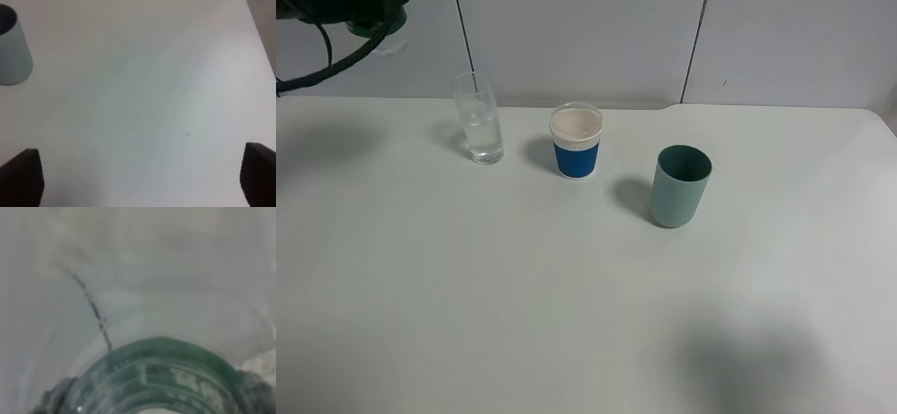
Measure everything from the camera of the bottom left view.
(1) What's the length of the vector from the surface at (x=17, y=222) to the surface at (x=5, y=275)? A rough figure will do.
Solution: ~6 centimeters
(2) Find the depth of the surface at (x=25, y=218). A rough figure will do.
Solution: ~38 centimeters
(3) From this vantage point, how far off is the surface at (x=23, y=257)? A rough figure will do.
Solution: ~39 centimeters
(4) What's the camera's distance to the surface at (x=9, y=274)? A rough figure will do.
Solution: ~39 centimeters
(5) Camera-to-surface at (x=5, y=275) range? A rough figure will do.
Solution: ~39 centimeters
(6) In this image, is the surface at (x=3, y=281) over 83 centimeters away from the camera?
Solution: No
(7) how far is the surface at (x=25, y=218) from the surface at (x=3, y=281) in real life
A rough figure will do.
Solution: ~8 centimeters
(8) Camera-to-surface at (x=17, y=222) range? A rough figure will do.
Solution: ~38 centimeters
